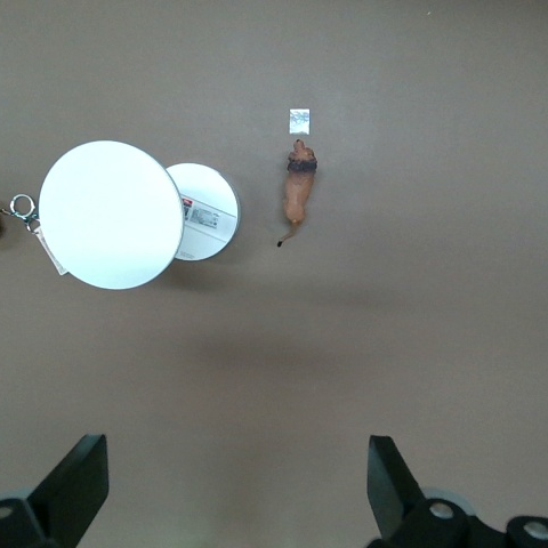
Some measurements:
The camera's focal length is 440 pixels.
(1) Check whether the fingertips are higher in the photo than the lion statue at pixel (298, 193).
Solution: No.
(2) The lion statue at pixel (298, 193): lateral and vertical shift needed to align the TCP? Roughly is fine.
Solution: 5cm to the right and 13cm up should do it.
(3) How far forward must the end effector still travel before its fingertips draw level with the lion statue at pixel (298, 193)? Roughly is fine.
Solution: That'd be 35cm.
